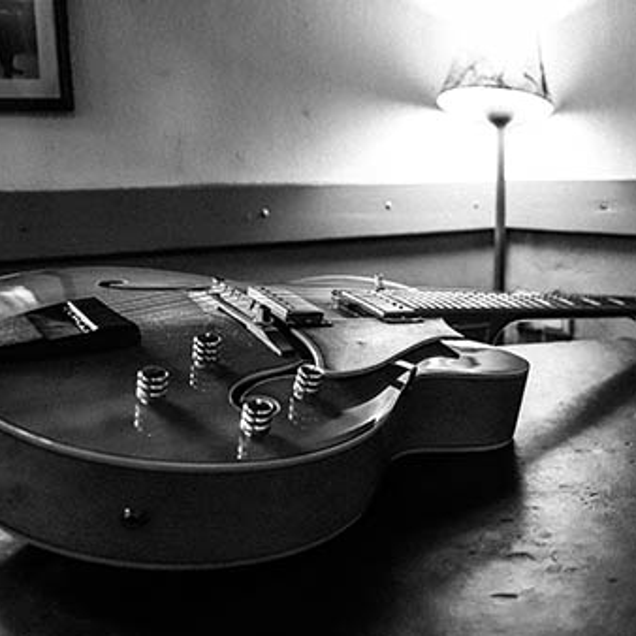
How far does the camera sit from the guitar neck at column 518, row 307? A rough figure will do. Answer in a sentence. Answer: The range from the camera to the guitar neck at column 518, row 307 is 1.5 meters.
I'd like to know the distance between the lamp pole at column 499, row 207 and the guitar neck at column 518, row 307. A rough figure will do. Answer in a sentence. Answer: The distance of the lamp pole at column 499, row 207 from the guitar neck at column 518, row 307 is about 0.8 meters.
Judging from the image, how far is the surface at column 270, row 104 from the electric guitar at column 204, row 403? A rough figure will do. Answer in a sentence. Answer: The 3D distance between the surface at column 270, row 104 and the electric guitar at column 204, row 403 comes to 1.2 meters.
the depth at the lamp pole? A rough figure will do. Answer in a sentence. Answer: The range from the camera to the lamp pole is 2.2 meters.
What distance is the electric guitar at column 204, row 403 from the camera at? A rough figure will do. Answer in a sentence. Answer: The range from the camera to the electric guitar at column 204, row 403 is 1.0 meters.
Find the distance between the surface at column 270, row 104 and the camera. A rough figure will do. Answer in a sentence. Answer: Relative to the camera, the surface at column 270, row 104 sits at a depth of 2.0 meters.
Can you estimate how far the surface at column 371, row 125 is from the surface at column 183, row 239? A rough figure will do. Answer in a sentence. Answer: The direct distance between the surface at column 183, row 239 and the surface at column 371, row 125 works out to 0.5 meters.
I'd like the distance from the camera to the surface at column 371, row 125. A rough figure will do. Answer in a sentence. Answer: The image puts the surface at column 371, row 125 at a depth of 2.2 meters.
